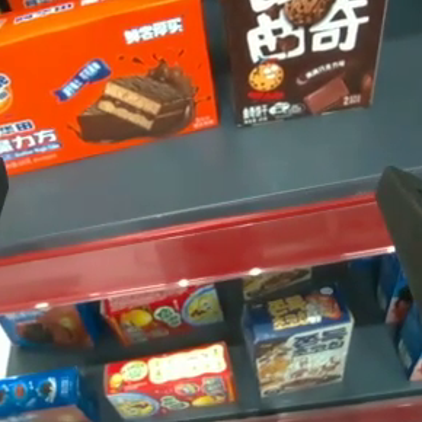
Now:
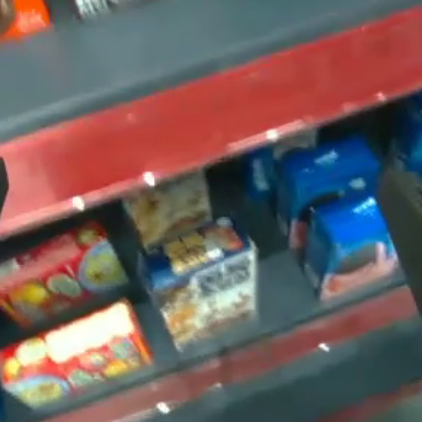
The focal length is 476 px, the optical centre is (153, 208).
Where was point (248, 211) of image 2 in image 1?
[351, 285]
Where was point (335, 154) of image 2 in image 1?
out of view
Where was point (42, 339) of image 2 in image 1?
[146, 362]
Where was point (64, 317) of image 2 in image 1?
[165, 345]
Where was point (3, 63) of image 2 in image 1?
[179, 155]
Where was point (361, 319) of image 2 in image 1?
out of view
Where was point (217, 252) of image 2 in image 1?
[317, 318]
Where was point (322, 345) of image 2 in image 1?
out of view
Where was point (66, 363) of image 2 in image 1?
[161, 386]
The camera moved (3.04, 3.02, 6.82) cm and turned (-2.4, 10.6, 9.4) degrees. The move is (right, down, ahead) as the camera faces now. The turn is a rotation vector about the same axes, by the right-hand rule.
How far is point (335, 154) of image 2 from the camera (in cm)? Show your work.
In image 1: out of view, so can't triangulate
Estimated depth ~ 53.4 cm
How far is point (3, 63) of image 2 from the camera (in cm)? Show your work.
In image 1: (179, 155)
Lens distortion: small
Corrected for the turn = (179, 155) rotated by (2.4, -10.6, -9.4) degrees = (80, 138)
Parallax in x = 80 - 3 = 77 px
Pixels from centre = 80 - 153 = -73 px
Depth = (focal length * move right - pixels from centre * move ahead) / parallax = (476 * 3.04 - (-73) * 6.82) / 77 = (1447.04 - (-497.86)) / 77 = 1944.9 / 77 = 25.3 cm
